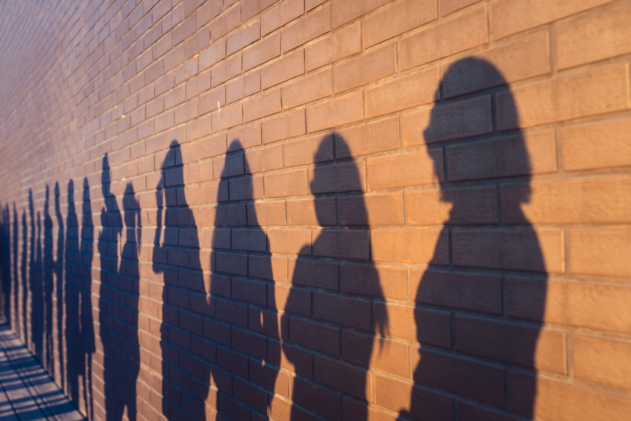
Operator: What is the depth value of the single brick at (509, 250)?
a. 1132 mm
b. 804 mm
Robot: b. 804 mm
